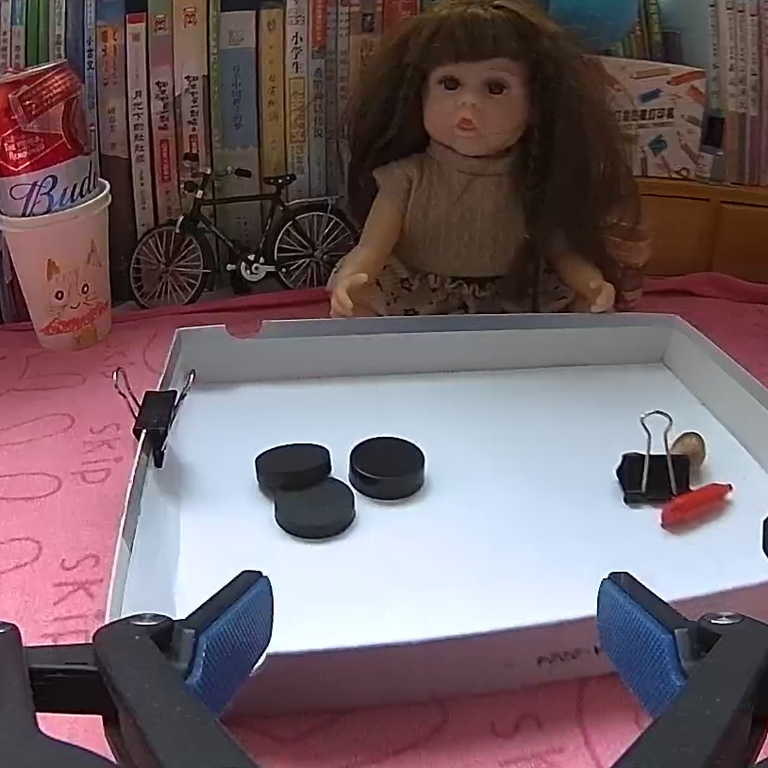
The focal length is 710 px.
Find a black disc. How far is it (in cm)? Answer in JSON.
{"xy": [384, 463], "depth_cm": 31.2}
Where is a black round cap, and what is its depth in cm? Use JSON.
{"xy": [290, 468], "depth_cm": 29.9}
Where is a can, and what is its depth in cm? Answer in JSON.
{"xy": [32, 119], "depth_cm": 33.5}
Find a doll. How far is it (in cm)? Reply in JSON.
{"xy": [493, 195], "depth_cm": 43.9}
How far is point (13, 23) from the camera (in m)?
0.36
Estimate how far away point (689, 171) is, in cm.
55.8
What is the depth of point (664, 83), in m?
0.52
